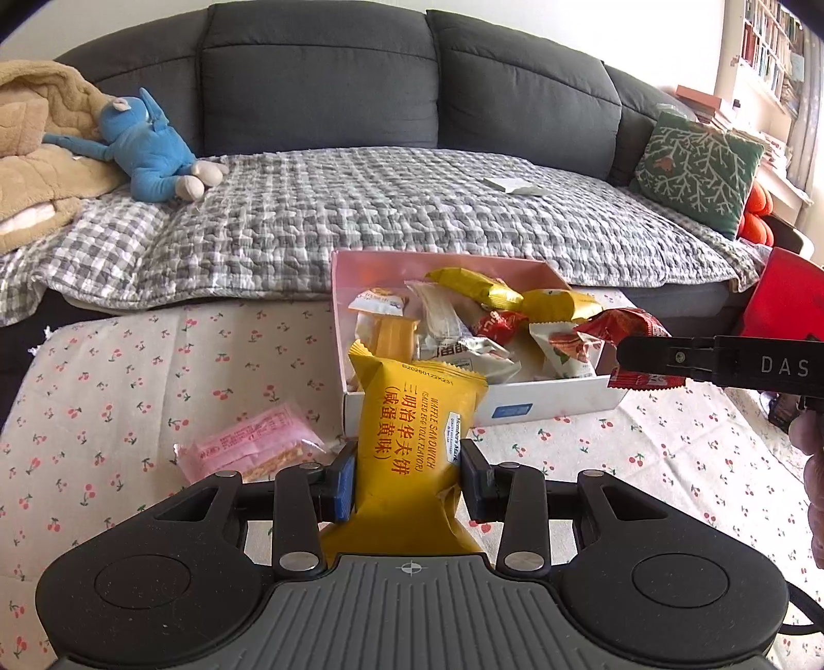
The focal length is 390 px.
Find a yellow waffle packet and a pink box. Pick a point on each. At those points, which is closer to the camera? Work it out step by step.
Yellow waffle packet: pixel (487, 291), depth ≈ 32.6 cm
Pink box: pixel (516, 401), depth ≈ 27.7 cm
Compare the depths: 27.7 < 32.6
Answer: pink box
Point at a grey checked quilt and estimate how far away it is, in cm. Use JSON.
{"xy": [264, 233], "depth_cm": 40.2}
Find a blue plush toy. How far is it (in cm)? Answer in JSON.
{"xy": [144, 145], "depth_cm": 47.1}
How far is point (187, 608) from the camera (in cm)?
4.3
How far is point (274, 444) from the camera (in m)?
0.234
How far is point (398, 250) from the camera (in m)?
0.429
